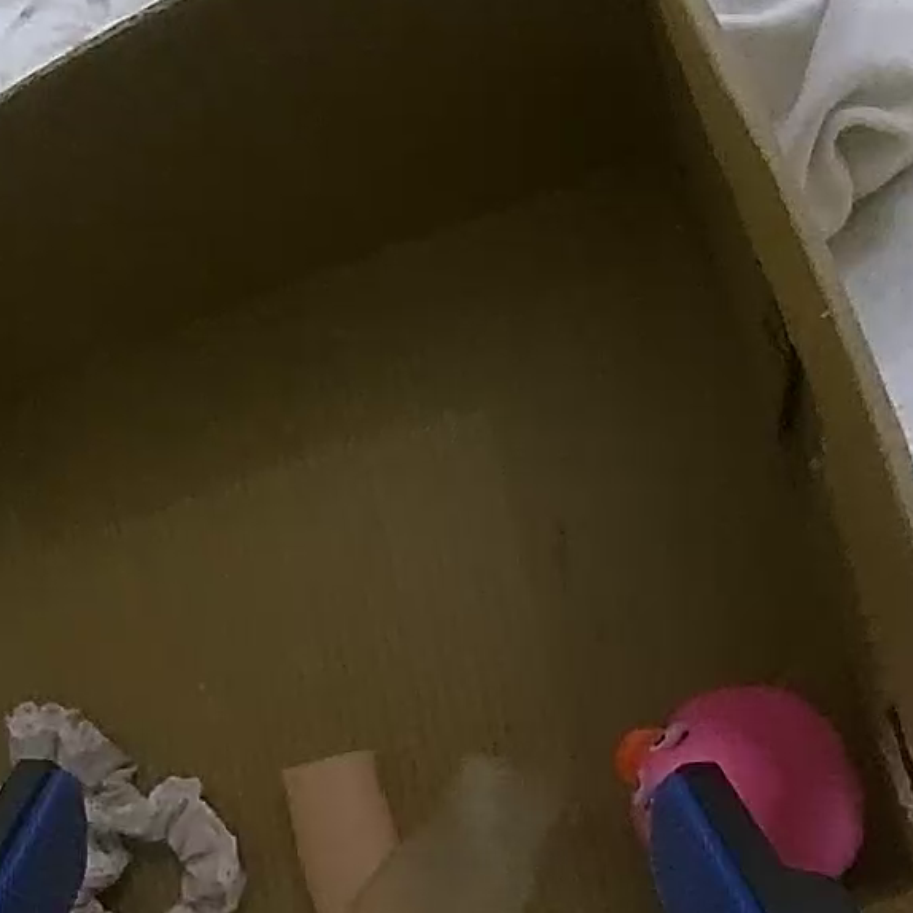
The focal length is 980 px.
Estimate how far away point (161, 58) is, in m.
0.164
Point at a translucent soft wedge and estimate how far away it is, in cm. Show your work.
Position in the image: (466, 867)
Edges: (401, 838), (539, 879)
Size in pixels = √((539 − 401)² + (879 − 838)²) = 144 px
Physical size ≈ 3.1 cm
Distance = focal length × physical size ÷ size in pixels = 980 × 3.1 ÷ 144 = 21.1 cm
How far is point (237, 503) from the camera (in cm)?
24.8
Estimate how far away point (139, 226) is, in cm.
21.4
